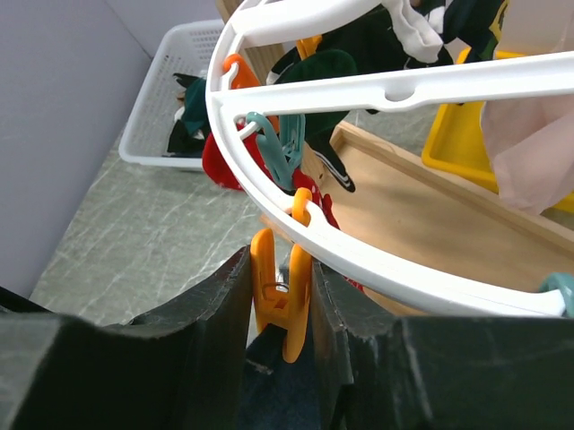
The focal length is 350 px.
**Question:** In terms of distance to the camera, which is greater: the small orange plastic clip @ (x=282, y=309) or point (x=144, y=47)?
**Answer:** Point (x=144, y=47).

**Question:** If I'm looking through this camera, how far away is point (x=17, y=55) (millimeters)?
**Answer:** 654 mm.

**Question:** Camera distance of point (x=376, y=196) (millimeters)?
**Answer:** 616 mm.

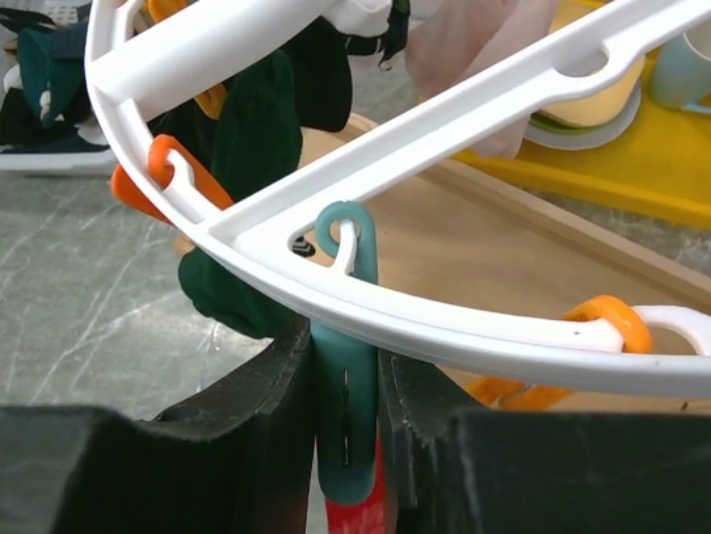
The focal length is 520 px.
**Question:** In terms of distance to the camera, which is greater: the yellow tray @ (x=685, y=175) or the teal clip @ (x=346, y=424)?
**Answer:** The yellow tray.

**Question:** If I'm looking through this camera, how far away is point (x=177, y=82) (millimeters)?
**Answer:** 150 mm.

**Question:** Camera distance of point (x=29, y=277) (millimeters)?
**Answer:** 614 mm.

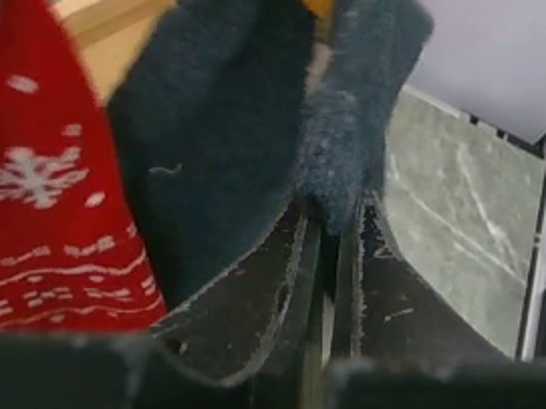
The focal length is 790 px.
**Question:** In terms of distance to the camera, which is greater: point (x=246, y=45) or point (x=268, y=295)?
**Answer:** Point (x=246, y=45).

**Question:** If I'm looking through this camera, how far away is point (x=307, y=321) (millimeters)?
**Answer:** 89 mm.

**Question:** Camera distance of point (x=412, y=93) (millimeters)?
**Answer:** 729 mm.

